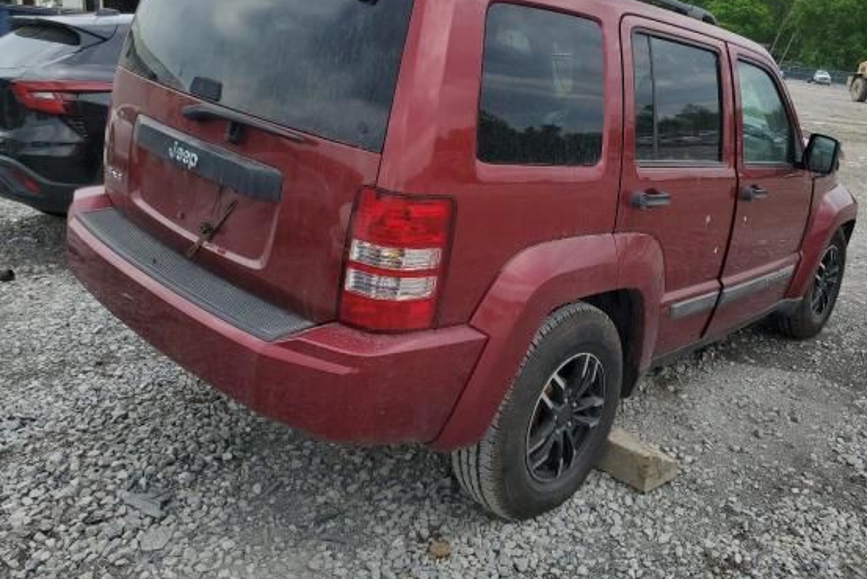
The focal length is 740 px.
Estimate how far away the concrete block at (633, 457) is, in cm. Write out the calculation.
Opposite edges: (607, 441), (675, 478)
Physical size ≈ 30.8 cm
Apparent size = √((675 − 607)² + (478 − 441)²) = 77 px
Distance = focal length × physical size / apparent size = 740 × 30.8 / 77 = 296.0 cm
